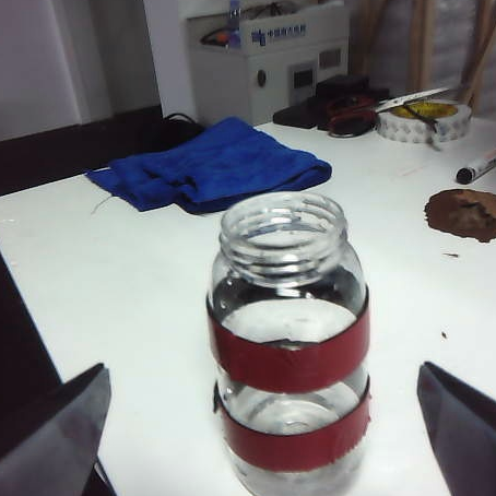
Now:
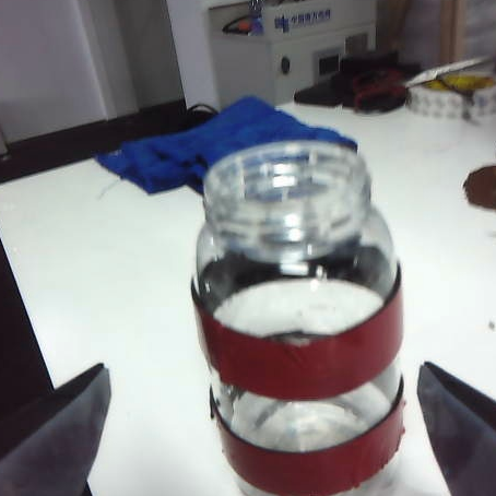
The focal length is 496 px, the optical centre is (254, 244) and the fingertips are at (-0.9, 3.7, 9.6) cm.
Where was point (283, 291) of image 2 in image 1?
[277, 308]
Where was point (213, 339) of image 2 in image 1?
[223, 344]
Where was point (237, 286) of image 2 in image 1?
[240, 303]
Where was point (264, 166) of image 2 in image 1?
[265, 210]
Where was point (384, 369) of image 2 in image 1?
[354, 370]
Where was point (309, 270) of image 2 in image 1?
[300, 293]
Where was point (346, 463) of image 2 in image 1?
[325, 445]
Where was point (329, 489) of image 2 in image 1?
[311, 466]
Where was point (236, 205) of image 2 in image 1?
[246, 243]
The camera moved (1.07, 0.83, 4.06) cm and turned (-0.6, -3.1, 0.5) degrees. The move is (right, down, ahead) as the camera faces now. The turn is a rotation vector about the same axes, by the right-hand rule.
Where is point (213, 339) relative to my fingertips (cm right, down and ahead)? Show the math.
In image 1: (223, 344)
Lens distortion: small
With the camera's turn undone = (223, 344) rotated by (0.6, 3.1, -0.5) degrees = (251, 339)
Parallax in x = 251 − 213 = 38 px
Pixels from centre = 251 − 254 = -3 px
Depth = (focal length × move right − pixels from centre × move ahead) ÷ parallax = (496 × 1.07 − (-3) × 4.06) ÷ 38 = (530.72 − (-12.18)) ÷ 38 = 542.9 ÷ 38 = 14.3 cm
Right of the camera = (x − centre x) × depth ÷ focal length = (213 − 254) × 14.3 ÷ 496 = -1.2 cm
Down from the camera = (y − centre y) × depth ÷ focal length = (339 − 244) × 14.3 ÷ 496 = 2.7 cm
Offset = (right, down, depth) − fingertips = (-1.2, 2.7, 14.3) − (-0.9, 3.7, 9.6) = (-0.3, -1.0, 4.7) cm
Would the fingertips close on that exact spot? no
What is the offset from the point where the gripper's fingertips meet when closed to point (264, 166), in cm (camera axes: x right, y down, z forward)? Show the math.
In image 1: (265, 210)
Lens distortion: small
With the camera's turn undone = (265, 210) rotated by (0.6, 3.1, -0.5) degrees = (292, 204)
Parallax in y = 204 − 166 = 38 px
Pixels from centre = 204 − 244 = -40 px
Depth = (focal length × move down − pixels from centre × move ahead) ÷ parallax = (496 × 0.83 − (-40) × 4.06) ÷ 38 = (411.68 − (-162.4)) ÷ 38 = 574.08 ÷ 38 = 15.1 cm
Right of the camera = (x − centre x) × depth ÷ focal length = (264 − 254) × 15.1 ÷ 496 = 0.3 cm
Down from the camera = (y − centre y) × depth ÷ focal length = (166 − 244) × 15.1 ÷ 496 = -2.4 cm
Offset = (right, down, depth) − fingertips = (0.3, -2.4, 15.1) − (-0.9, 3.7, 9.6) = (1.2, -6.1, 5.5) cm
Would the fingertips close on that exact spot? no
